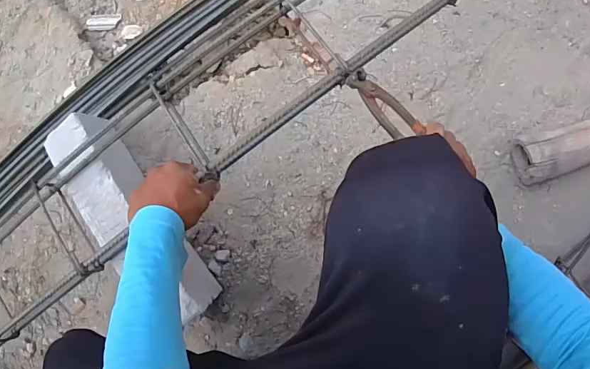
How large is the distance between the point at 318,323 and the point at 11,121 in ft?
2.639

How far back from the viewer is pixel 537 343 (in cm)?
39.1

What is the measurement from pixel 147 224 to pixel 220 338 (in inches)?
15.43

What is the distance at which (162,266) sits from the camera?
0.426m

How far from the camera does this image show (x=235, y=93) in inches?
31.09

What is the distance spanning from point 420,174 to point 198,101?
59.9 centimetres

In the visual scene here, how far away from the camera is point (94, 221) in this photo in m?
0.585

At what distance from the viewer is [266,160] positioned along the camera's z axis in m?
0.779

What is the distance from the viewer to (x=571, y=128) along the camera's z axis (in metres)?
0.665

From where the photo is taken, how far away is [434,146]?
0.963ft

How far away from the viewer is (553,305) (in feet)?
1.265

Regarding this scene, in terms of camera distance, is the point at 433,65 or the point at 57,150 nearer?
the point at 57,150

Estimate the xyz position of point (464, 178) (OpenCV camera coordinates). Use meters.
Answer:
(0.122, -0.003, 0.301)

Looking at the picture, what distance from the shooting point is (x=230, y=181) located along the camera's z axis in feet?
2.552

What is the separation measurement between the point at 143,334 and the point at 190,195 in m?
0.182

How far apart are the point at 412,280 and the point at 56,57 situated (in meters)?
0.835

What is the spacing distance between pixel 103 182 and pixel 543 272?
0.576 meters

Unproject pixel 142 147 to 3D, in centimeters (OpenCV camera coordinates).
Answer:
(-28.8, -6.4, 78.9)

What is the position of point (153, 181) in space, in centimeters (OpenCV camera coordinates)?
(-17.2, -0.1, 51.6)
